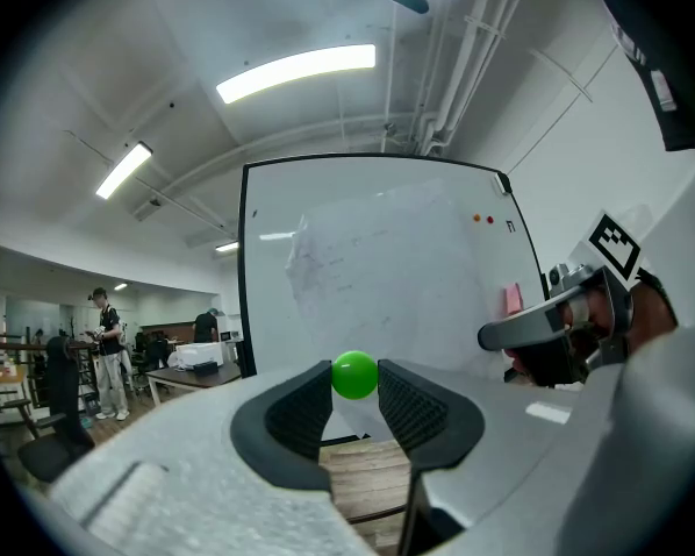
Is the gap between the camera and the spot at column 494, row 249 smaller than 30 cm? no
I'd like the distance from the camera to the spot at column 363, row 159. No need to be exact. 57 cm
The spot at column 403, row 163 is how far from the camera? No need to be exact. 59 cm
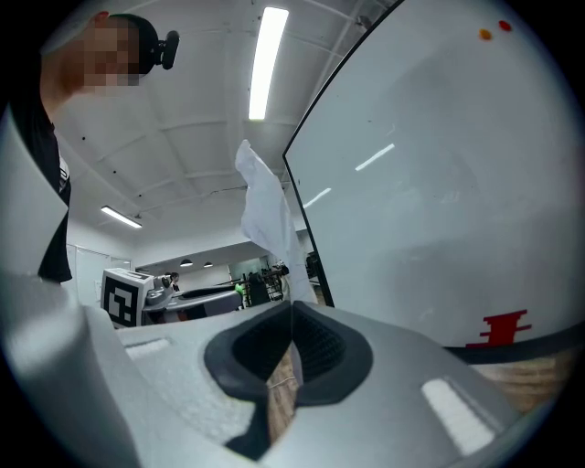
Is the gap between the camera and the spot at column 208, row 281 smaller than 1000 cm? yes
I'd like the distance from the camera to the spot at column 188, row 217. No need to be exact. 372 cm
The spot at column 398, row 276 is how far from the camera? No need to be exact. 30 cm
